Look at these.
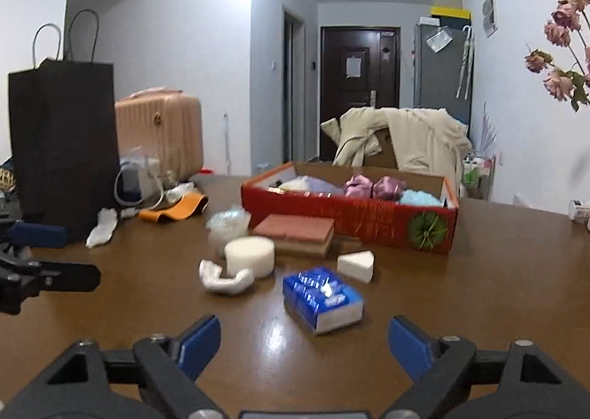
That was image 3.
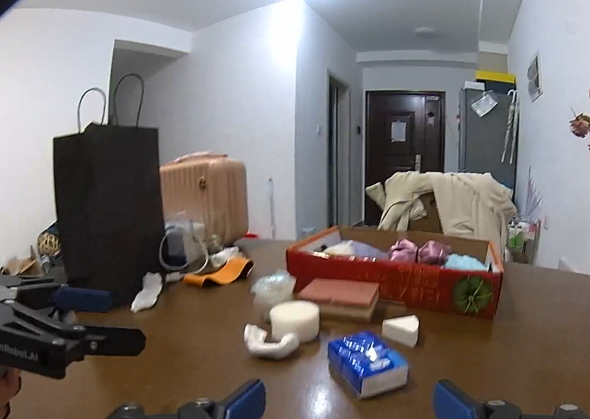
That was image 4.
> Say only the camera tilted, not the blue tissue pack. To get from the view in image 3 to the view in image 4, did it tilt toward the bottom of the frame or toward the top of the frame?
Toward the top of the frame.
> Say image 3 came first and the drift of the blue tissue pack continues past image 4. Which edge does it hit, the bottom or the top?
The bottom.
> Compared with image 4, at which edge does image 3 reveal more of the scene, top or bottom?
Bottom.
